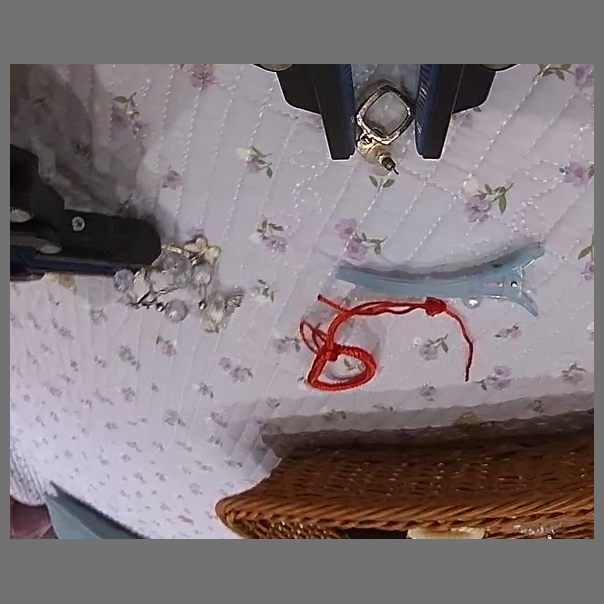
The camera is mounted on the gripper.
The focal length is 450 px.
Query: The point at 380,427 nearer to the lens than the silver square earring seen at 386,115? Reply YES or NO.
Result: NO.
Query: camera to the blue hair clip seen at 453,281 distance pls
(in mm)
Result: About 158mm.
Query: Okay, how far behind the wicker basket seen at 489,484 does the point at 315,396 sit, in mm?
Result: About 43mm.
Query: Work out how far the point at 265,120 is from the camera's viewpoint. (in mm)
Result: About 132mm.
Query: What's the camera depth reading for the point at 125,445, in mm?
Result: About 379mm.
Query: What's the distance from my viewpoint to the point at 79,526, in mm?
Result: About 621mm.
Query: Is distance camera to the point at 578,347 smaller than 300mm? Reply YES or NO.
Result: YES.
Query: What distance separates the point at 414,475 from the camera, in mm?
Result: About 223mm.
